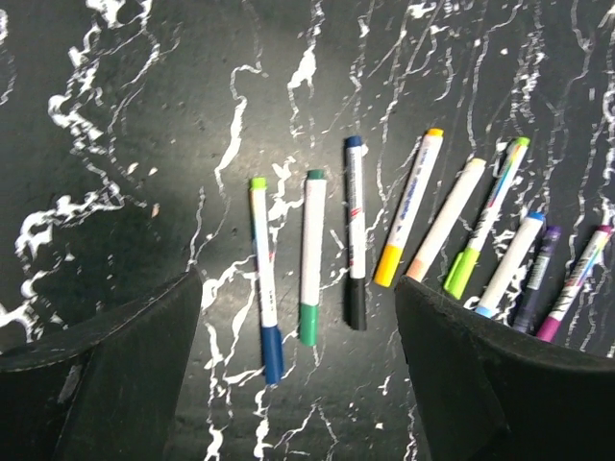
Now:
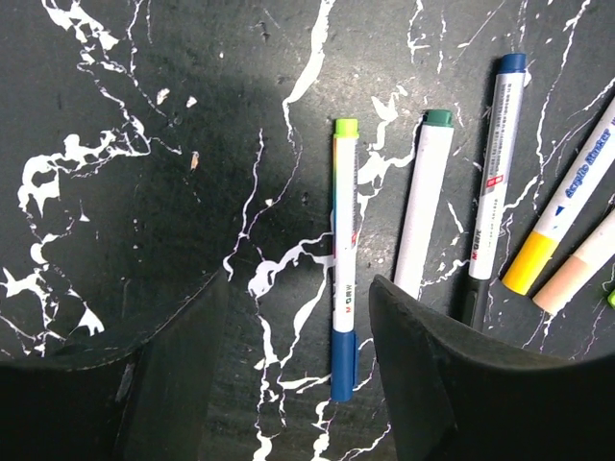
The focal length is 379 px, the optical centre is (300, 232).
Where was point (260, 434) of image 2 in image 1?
[212, 428]
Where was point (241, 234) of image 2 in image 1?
[190, 261]
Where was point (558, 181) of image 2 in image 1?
[396, 211]
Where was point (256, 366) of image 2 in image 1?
[205, 366]
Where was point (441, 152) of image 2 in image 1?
[321, 196]
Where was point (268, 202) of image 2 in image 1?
[209, 236]
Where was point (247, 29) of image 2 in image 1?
[190, 125]
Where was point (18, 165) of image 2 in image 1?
[19, 220]
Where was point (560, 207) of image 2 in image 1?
[399, 227]
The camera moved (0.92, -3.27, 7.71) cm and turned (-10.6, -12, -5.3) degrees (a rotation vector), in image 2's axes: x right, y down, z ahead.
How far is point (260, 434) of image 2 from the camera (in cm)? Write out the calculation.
Same point in image 1: (212, 428)
Lens distortion: small
Corrected for the turn = (212, 428) rotated by (10.6, 12, 5.3) degrees = (283, 337)
Disparity in y = 337 - 434 = -97 px
Pixels from centre = 337 - 232 = 105 px
Depth = (focal length * move down - pixels from centre * move ahead) / disparity = (379 * (-3.27) - 105 * 7.71) / (-97) = (-1239.33 - 809.55) / (-97) = -2048.88 / (-97) = 21.1 cm
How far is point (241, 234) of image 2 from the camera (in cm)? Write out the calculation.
Same point in image 1: (190, 261)
Lens distortion: small
Corrected for the turn = (190, 261) rotated by (10.6, 12, 5.3) degrees = (273, 184)
Disparity in y = 184 - 234 = -50 px
Pixels from centre = 184 - 232 = -48 px
Depth = (focal length * move down - pixels from centre * move ahead) / disparity = (379 * (-3.27) - (-48) * 7.71) / (-50) = (-1239.33 - (-370.08)) / (-50) = -869.25 / (-50) = 17.4 cm
